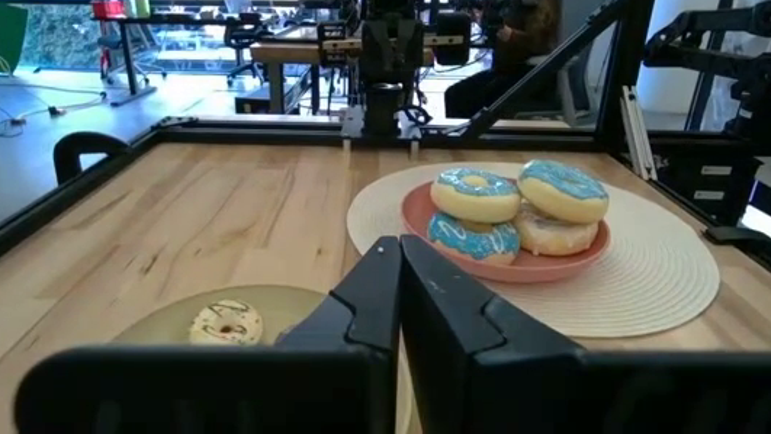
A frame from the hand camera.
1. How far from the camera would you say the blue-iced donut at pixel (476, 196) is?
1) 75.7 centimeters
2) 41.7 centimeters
2
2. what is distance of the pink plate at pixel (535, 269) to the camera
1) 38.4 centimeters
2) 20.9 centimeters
1
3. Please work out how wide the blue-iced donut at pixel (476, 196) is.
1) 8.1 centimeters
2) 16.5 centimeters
1
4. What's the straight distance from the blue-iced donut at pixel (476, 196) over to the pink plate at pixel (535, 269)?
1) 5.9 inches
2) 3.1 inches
2
